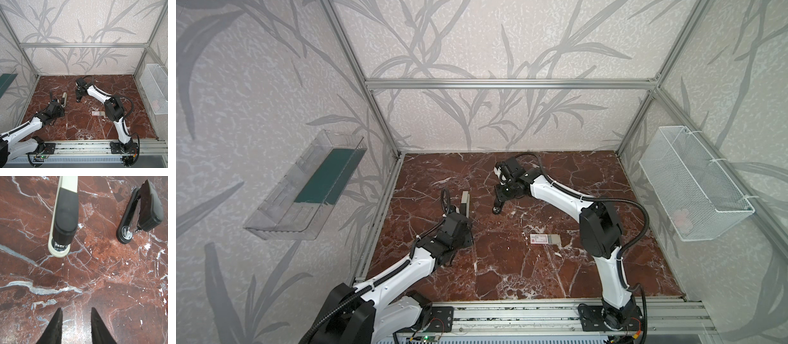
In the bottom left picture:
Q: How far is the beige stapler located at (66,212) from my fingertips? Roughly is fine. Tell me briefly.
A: Roughly 101 mm.
